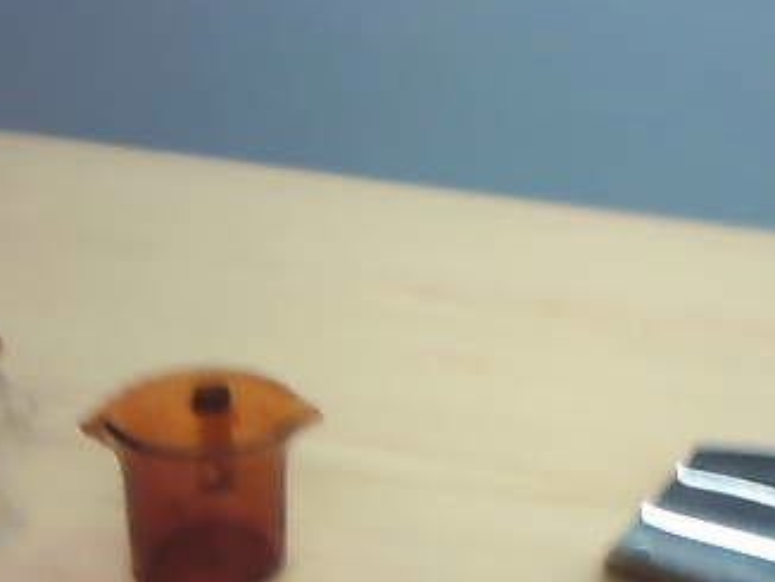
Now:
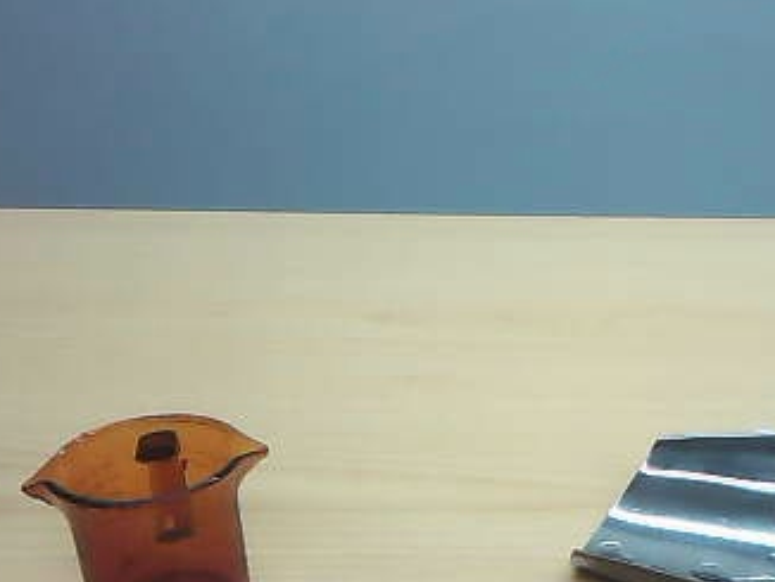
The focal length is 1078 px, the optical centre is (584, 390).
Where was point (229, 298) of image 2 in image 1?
[276, 256]
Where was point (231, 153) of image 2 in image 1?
[276, 110]
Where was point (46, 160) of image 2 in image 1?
[92, 97]
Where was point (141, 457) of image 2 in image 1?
[196, 408]
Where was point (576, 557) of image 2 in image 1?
[607, 555]
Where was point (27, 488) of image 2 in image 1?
[86, 427]
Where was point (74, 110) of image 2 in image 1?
[126, 50]
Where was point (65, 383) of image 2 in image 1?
[110, 323]
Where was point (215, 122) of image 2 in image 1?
[263, 78]
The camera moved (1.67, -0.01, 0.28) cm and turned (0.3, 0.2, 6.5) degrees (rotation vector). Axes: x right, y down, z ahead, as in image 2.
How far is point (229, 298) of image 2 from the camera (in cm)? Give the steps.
Match in image 1: (276, 256)
Lens distortion: small
With the camera's turn undone = (276, 256) rotated by (-0.3, -0.2, -6.5) degrees = (259, 298)
Parallax in x = 259 - 229 = 30 px
Pixels from centre = 259 - 584 = -325 px
Depth = (focal length * move right - pixels from centre * move ahead) / parallax = (1078 * 1.67 - (-325) * 0.28) / 30 = (1800.26 - (-91)) / 30 = 1891.26 / 30 = 63.0 cm
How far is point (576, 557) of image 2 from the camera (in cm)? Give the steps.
Match in image 1: (607, 555)
Lens distortion: small
With the camera's turn undone = (607, 555) rotated by (-0.3, -0.2, -6.5) degrees = (622, 557)
Parallax in x = 622 - 576 = 46 px
Pixels from centre = 622 - 584 = 38 px
Depth = (focal length * move right - pixels from centre * move ahead) / parallax = (1078 * 1.67 - 38 * 0.28) / 46 = (1800.26 - 10.64) / 46 = 1789.62 / 46 = 38.9 cm
